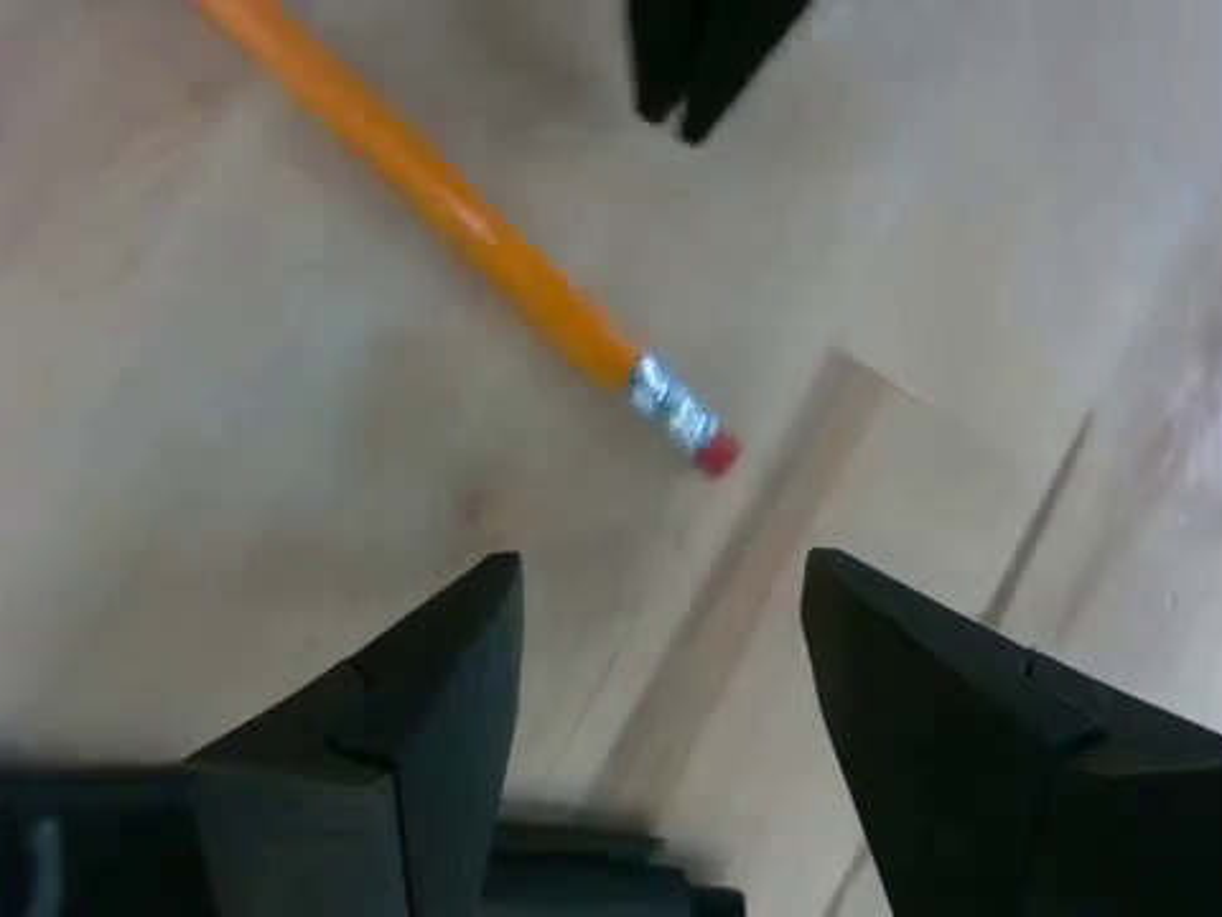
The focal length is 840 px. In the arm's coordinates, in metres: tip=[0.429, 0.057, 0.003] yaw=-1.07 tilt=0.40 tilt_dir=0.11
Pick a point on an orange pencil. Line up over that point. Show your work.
Orange pencil: pixel (299, 62)
Where the gripper would land: (662, 583)
Offset right in the picture ≈ -0.051 m
Offset up in the picture ≈ 0.070 m
Picture right, in the arm's axes = (cos(yaw), sin(yaw)) = (cos(-1.07), sin(-1.07)) = (0.480, -0.877)
Picture up, in the arm's axes = (-sin(yaw), cos(yaw)) = (0.877, 0.480)
Move = offset right · picture right + offset up · picture up = -0.051 · (0.480, -0.877) + 0.070 · (0.877, 0.480) = (0.037, 0.078) m
Target = tip + move = (0.429, 0.057) + (0.037, 0.078) = (0.466, 0.135) m
Distance to move = √(0.037² + 0.078²) = 0.086 m
Already lined up (within 0.02 m)? 0.086 ≥ 0.02, so no
